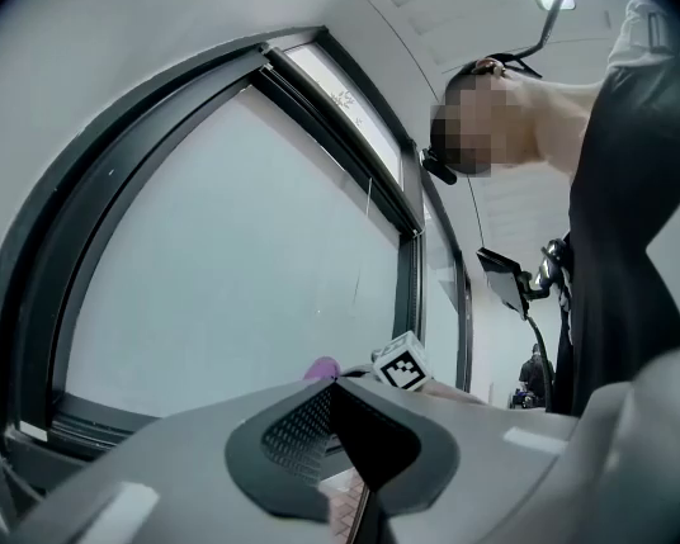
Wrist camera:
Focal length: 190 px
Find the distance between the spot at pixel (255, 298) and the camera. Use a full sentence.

The spot at pixel (255, 298) sits 32.7 cm from the camera.

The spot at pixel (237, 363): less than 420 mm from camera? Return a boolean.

True

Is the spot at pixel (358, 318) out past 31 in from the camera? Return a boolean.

False

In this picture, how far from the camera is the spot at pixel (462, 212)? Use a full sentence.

The distance between the lens and the spot at pixel (462, 212) is 185.8 cm.

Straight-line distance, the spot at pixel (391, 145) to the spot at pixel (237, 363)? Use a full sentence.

The Euclidean distance from the spot at pixel (391, 145) to the spot at pixel (237, 363) measures 142.2 cm.

